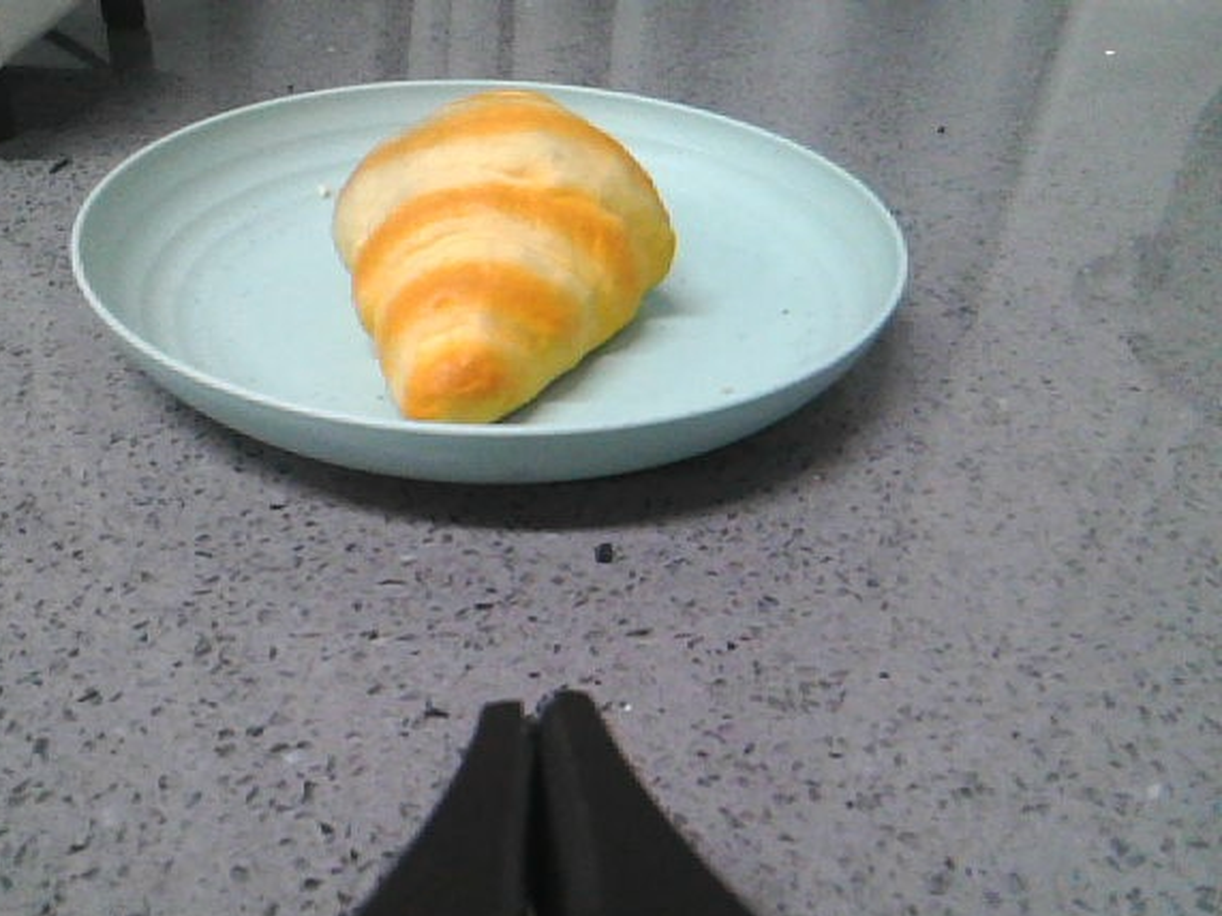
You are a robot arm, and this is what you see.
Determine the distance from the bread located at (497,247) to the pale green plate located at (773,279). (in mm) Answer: About 94 millimeters
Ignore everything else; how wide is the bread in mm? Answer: About 76 millimeters
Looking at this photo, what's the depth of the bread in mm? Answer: About 226 millimeters
